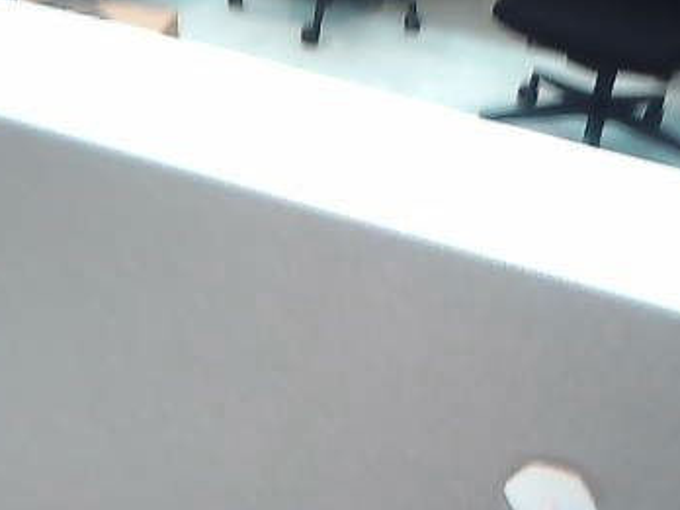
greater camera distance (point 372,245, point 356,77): Point 356,77.
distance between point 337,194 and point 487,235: 4.7 cm.
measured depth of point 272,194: 27.2 cm.
